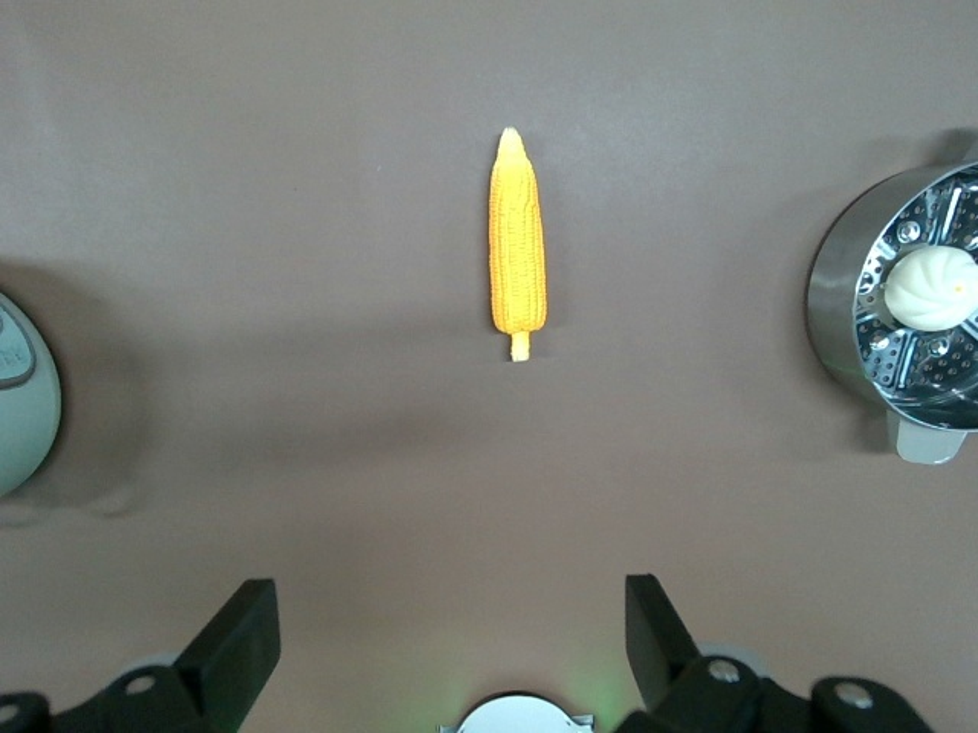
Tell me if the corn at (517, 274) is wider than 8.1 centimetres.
no

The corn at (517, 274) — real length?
20.5 centimetres

